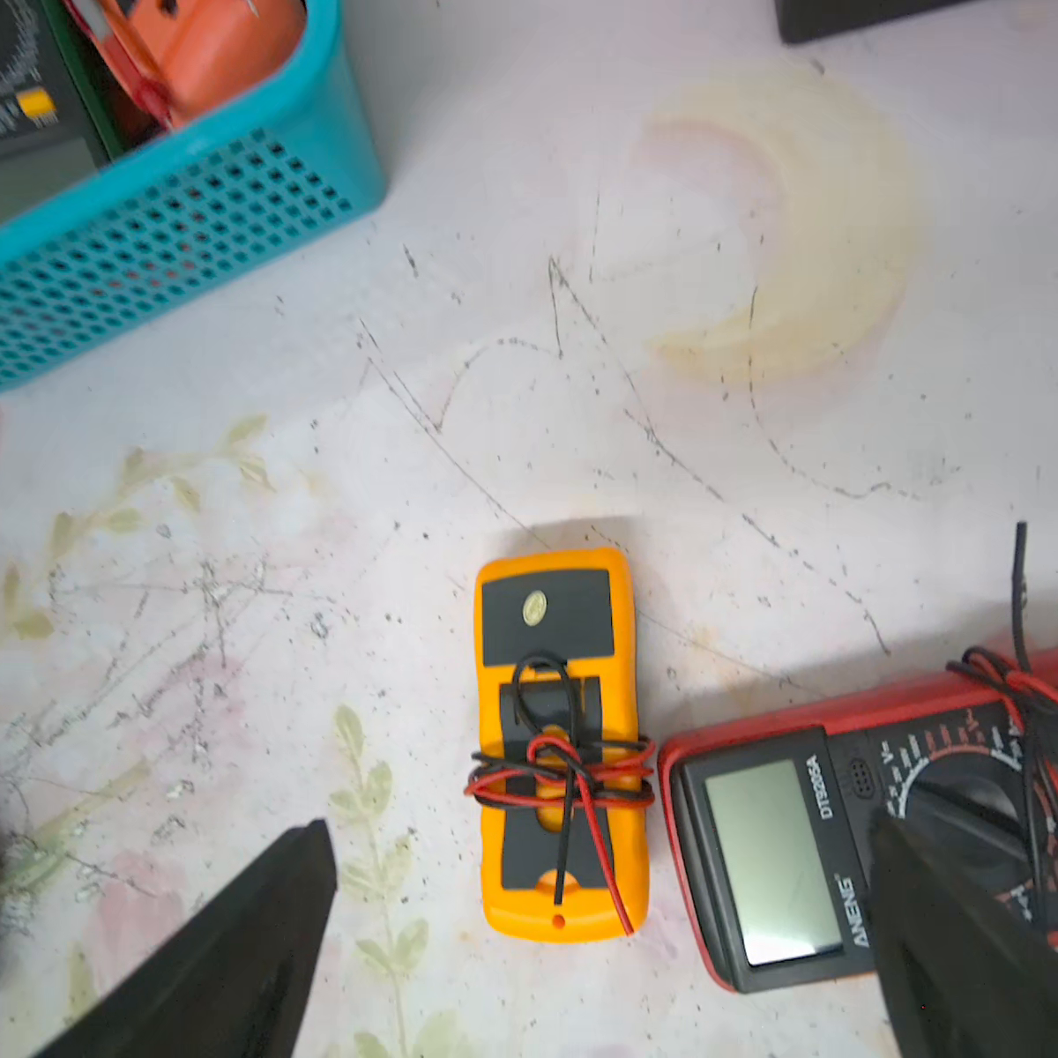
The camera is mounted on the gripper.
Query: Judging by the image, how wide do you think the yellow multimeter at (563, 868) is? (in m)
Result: 0.069 m
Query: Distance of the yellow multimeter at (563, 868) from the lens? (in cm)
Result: 21.0 cm
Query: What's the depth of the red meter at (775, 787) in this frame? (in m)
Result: 0.223 m
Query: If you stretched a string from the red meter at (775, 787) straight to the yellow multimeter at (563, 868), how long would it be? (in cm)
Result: 8.3 cm
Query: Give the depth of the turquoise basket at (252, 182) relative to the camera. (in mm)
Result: 266 mm
